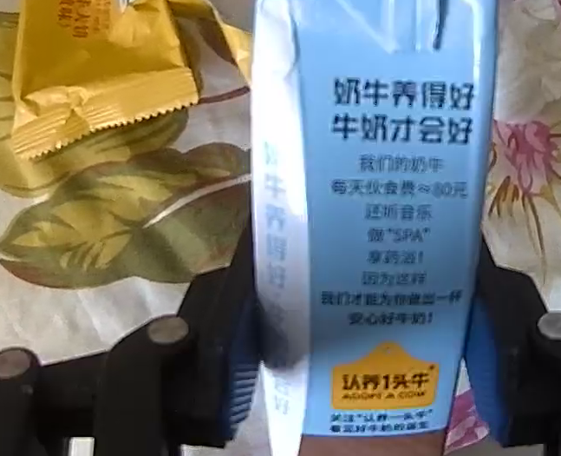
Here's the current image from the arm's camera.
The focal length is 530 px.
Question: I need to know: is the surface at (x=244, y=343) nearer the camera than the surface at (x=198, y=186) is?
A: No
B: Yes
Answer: B

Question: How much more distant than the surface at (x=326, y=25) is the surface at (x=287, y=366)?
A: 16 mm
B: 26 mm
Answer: B

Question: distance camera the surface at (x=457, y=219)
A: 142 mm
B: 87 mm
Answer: B

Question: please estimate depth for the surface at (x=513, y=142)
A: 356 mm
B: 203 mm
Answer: B

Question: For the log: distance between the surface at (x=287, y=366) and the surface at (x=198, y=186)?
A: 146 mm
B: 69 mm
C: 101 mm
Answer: C

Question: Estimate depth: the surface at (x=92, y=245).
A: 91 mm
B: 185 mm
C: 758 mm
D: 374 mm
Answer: B

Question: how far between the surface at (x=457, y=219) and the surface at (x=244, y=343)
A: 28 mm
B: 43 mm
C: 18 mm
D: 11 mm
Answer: B

